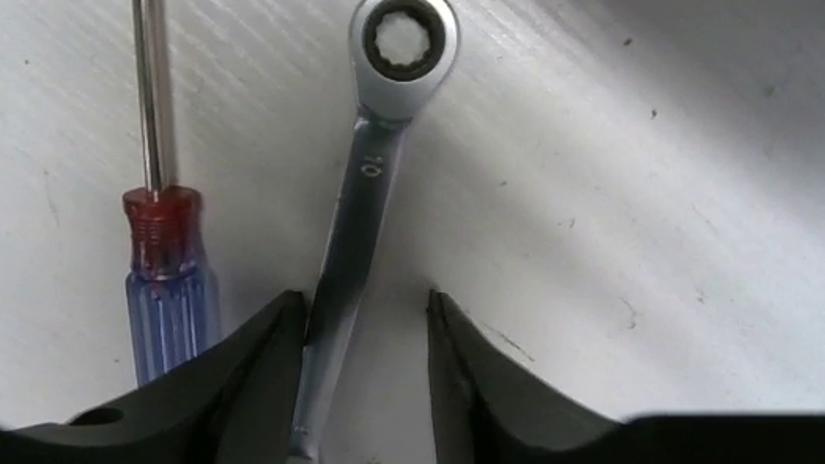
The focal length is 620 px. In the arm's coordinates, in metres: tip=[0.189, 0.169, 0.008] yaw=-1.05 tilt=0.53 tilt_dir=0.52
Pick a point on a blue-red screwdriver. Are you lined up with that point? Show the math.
Blue-red screwdriver: pixel (169, 287)
Where the gripper would land: (364, 307)
Offset right in the image ≈ -0.043 m
Offset up in the image ≈ 0.010 m
Image right, in the arm's axes = (cos(yaw), sin(yaw)) = (cos(-1.05), sin(-1.05)) = (0.498, -0.867)
Image up, in the arm's axes = (-sin(yaw), cos(yaw)) = (0.867, 0.498)
Move = offset right · image right + offset up · image up = -0.043 · (0.498, -0.867) + 0.010 · (0.867, 0.498) = (-0.013, 0.042) m
Goal = tip + move = (0.189, 0.169) + (-0.013, 0.042) = (0.176, 0.211) m
Distance to move = √((-0.013)² + 0.042²) = 0.044 m
Lined up (within 0.02 m)? 0.044 ≥ 0.02, so no
